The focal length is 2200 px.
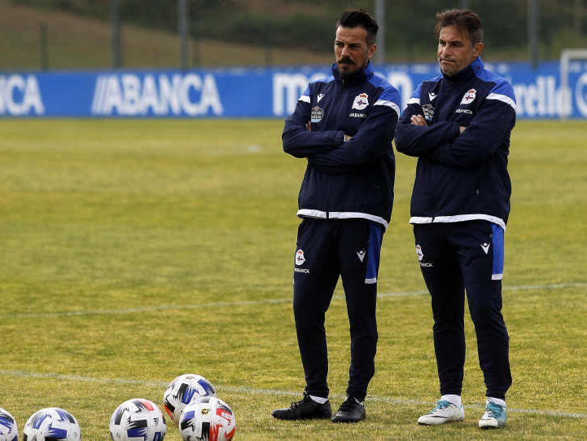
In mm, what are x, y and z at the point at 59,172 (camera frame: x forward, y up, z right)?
(44581, 973, -4750)

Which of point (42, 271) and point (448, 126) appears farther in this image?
point (42, 271)

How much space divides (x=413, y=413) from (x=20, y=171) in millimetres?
33778

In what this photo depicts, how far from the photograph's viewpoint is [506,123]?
1134cm

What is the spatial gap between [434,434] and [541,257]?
1261 centimetres

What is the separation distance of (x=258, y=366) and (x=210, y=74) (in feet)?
216

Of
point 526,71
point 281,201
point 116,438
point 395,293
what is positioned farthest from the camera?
point 526,71

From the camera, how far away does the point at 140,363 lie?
14.6 metres

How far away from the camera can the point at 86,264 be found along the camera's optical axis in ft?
77.0

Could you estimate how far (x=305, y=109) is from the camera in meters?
12.3

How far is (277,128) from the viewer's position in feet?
225

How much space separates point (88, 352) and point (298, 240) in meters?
3.62

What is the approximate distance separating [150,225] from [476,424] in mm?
18476

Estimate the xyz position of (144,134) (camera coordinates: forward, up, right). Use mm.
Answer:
(65710, 2552, -4447)

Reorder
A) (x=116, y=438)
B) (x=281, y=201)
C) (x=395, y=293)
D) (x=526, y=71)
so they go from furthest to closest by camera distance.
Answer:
(x=526, y=71) → (x=281, y=201) → (x=395, y=293) → (x=116, y=438)

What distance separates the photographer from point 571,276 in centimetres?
2103

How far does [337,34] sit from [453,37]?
2.40ft

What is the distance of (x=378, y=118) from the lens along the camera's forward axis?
1168cm

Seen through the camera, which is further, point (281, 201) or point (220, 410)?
point (281, 201)

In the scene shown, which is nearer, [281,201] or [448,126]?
[448,126]

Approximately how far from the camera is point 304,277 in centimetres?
1195

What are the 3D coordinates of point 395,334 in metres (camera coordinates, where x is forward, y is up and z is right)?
(16.35, -0.85, 0.76)

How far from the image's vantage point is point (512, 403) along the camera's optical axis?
1226 cm
